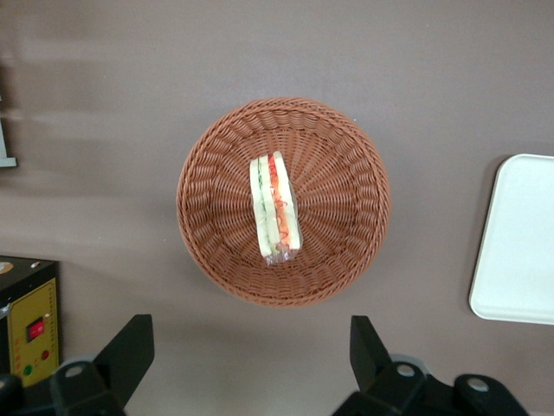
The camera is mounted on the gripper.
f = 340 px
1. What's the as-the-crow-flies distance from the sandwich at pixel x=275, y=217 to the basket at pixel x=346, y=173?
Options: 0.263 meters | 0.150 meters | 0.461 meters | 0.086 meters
0.150 meters
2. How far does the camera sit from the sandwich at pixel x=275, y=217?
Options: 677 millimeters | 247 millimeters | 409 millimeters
409 millimeters
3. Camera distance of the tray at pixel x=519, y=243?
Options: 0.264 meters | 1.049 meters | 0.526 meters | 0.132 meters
0.526 meters
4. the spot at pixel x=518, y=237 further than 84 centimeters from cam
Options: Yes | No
No
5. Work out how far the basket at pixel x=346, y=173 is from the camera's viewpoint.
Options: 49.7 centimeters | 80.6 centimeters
49.7 centimeters
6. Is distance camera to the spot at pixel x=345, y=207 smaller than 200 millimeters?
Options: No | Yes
No
